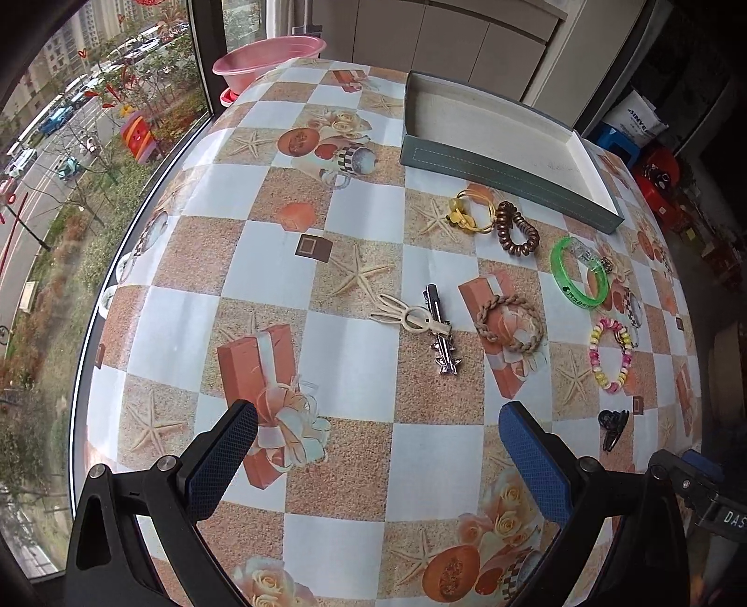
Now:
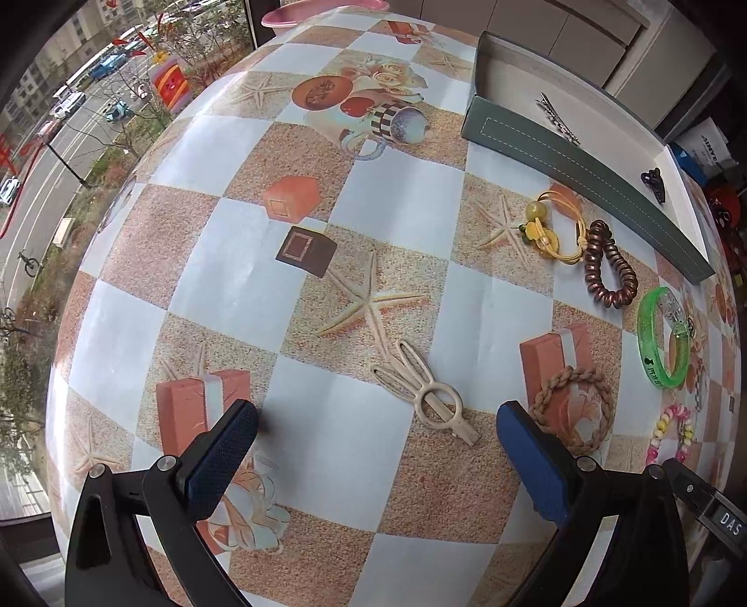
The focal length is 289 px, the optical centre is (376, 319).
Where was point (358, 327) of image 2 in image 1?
[354, 288]
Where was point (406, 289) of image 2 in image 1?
[379, 263]
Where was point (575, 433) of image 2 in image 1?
[515, 339]
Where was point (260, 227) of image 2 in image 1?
[280, 236]
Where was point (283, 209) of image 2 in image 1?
[293, 224]
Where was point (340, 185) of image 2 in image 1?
[327, 206]
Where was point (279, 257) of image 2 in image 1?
[297, 253]
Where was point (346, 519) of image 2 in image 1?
[370, 416]
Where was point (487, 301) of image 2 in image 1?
[431, 264]
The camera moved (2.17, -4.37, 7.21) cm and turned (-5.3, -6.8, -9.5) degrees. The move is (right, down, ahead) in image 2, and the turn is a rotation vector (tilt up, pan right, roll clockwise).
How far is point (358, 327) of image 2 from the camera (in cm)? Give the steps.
Match in image 1: (354, 288)
Lens distortion: small
Without the rotation = (354, 288) rotated by (5.3, 6.8, 9.5) degrees = (396, 260)
Disparity in y = 260 − 327 = -67 px
Pixels from centre = 260 − 319 = -59 px
Depth = (focal length × move down − pixels from centre × move ahead) / disparity = (289 × (-4.37) − (-59) × 7.21) / (-67) = (-1262.93 − (-425.39)) / (-67) = -837.54 / (-67) = 12.5 cm
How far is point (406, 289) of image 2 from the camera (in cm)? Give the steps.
Match in image 1: (379, 263)
Lens distortion: small
Without the rotation = (379, 263) rotated by (5.3, 6.8, 9.5) degrees = (426, 238)
Disparity in y = 238 − 289 = -51 px
Pixels from centre = 238 − 319 = -81 px
Depth = (focal length × move down − pixels from centre × move ahead) / disparity = (289 × (-4.37) − (-81) × 7.21) / (-51) = (-1262.93 − (-584.01)) / (-51) = -678.92 / (-51) = 13.3 cm
